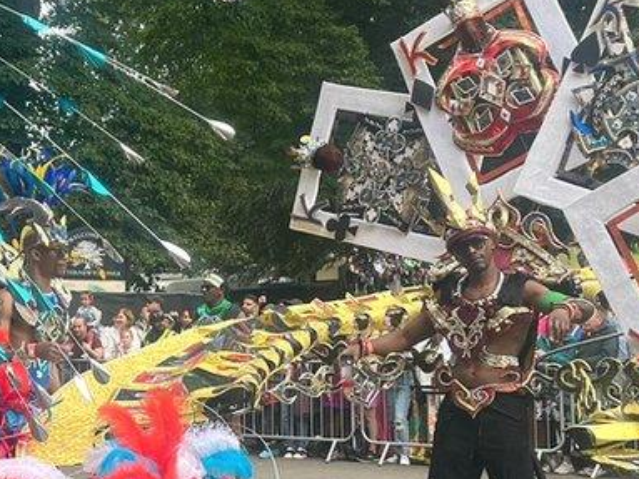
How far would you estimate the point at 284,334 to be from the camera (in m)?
5.58

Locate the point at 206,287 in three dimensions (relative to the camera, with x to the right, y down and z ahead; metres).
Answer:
(-0.46, 0.20, 4.62)

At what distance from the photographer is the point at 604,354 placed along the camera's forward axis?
227 inches

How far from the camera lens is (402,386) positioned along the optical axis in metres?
10.8

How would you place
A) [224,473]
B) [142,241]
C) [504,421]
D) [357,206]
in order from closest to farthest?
[224,473], [504,421], [357,206], [142,241]

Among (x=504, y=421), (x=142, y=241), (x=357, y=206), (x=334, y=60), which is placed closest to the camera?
(x=504, y=421)

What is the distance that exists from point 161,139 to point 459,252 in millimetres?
10658

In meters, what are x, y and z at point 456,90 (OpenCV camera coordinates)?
(0.70, -0.77, 6.11)

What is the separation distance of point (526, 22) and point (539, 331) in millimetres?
1590

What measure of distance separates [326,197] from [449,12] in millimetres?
1229

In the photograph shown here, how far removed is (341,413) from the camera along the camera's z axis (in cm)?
1142

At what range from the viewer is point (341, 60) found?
1766cm

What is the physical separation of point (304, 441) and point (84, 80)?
569 centimetres

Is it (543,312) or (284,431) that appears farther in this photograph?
(284,431)

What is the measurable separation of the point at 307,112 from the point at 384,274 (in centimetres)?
354

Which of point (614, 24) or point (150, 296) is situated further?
point (150, 296)

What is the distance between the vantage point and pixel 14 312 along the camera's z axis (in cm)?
592

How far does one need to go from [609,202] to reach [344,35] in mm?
12864

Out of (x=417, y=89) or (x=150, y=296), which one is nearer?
(x=417, y=89)

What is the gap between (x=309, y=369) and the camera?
18.3 ft

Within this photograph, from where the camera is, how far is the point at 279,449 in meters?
11.9

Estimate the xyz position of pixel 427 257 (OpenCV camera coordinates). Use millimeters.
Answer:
(565, 99, 6201)

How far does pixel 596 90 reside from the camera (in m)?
5.65
